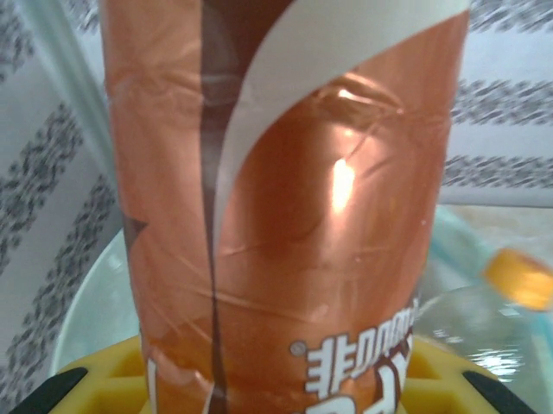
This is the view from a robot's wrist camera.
- the brown bottle at x=293, y=198 camera range (inches): 2.0
- the spot at pixel x=486, y=374 depth from viewpoint (inches): 2.5
- the brown bottle at x=293, y=198–the spot at pixel x=117, y=328 distance (inches): 8.4
- measured depth of the spot at pixel x=496, y=16 (inches): 15.5
- depth to the spot at pixel x=32, y=248 (inches): 15.9
- the spot at pixel x=257, y=282 depth (from camera) (inches): 2.1
- the spot at pixel x=32, y=248 to the spot at pixel x=257, y=282 straight line (inches): 17.9
- 3D distance between the spot at pixel x=496, y=16 and the spot at pixel x=497, y=59 (inches): 2.2
